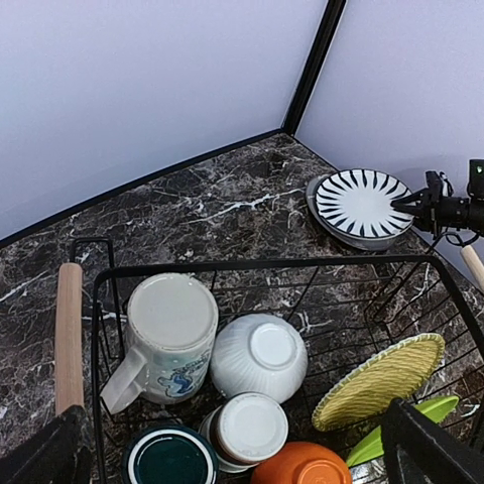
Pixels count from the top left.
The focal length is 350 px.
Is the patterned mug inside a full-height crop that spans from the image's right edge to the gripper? No.
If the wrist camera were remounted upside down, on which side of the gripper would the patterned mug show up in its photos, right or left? Right.
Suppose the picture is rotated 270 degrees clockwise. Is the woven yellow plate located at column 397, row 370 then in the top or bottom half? Top.
